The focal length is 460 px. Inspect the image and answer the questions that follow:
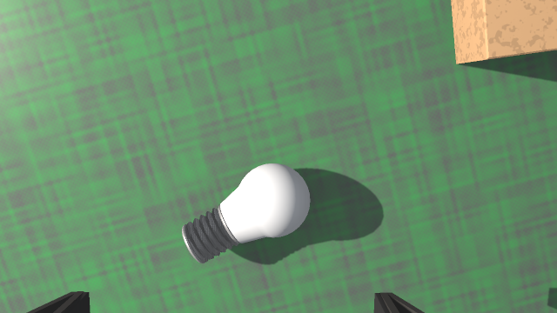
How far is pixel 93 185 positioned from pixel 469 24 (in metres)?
0.237

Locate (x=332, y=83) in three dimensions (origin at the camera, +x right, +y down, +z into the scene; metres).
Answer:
(0.032, -0.044, 0.274)

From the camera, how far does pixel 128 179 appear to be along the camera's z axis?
11.05 inches

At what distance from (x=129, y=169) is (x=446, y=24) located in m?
0.209

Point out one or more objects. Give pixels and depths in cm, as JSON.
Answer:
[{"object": "bulb", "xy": [251, 212], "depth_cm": 24.5}]

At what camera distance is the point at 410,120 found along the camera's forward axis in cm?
27.8

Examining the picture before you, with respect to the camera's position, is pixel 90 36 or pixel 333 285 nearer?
pixel 90 36

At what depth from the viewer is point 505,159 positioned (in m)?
0.282

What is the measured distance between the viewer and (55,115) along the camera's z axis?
0.901ft

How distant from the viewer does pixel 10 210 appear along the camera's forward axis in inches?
11.12

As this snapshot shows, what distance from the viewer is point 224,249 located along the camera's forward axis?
26.1cm

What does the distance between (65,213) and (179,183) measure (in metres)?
0.073

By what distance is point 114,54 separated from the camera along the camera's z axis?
27.0 centimetres

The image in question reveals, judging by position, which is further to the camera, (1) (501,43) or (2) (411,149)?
(2) (411,149)

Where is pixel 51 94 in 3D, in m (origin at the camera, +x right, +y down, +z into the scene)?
(-0.135, -0.037, 0.273)

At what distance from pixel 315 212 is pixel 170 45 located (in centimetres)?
13.4

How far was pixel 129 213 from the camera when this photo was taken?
28.4 cm
